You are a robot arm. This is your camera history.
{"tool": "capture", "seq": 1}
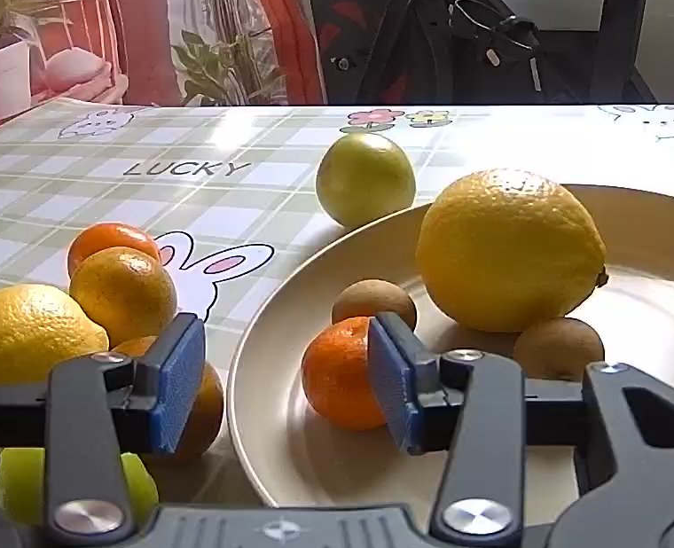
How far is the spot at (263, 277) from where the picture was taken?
~297 mm
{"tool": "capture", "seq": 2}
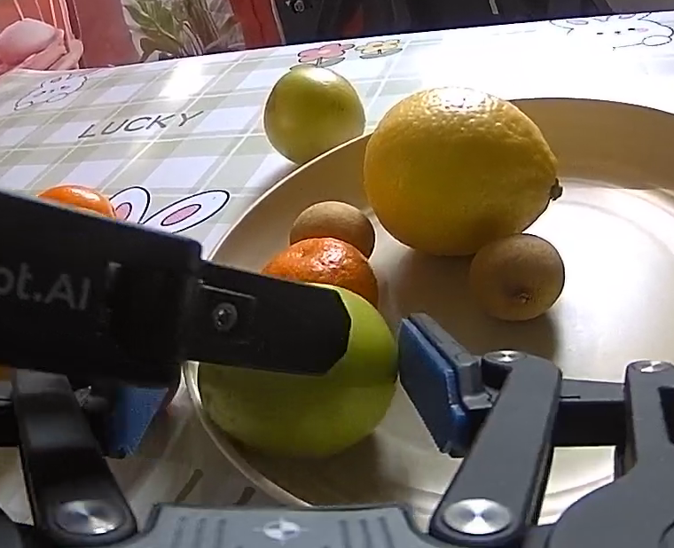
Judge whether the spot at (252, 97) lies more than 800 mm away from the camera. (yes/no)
No
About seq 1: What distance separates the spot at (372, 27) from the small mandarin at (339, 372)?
~1165 mm
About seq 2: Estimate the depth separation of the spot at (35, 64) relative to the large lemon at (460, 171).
~549 mm
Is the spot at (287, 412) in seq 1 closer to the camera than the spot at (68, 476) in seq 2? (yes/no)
No
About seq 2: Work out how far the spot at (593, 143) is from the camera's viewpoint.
~241 mm
